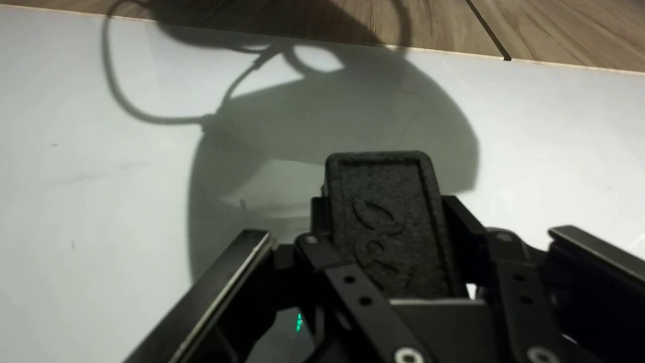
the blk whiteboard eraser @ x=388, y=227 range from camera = 15.2 centimetres.
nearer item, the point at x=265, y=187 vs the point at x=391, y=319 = The point at x=391, y=319.
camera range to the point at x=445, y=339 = 8.4 centimetres.
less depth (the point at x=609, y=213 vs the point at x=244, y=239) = The point at x=244, y=239.
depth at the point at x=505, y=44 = 55.3 centimetres.
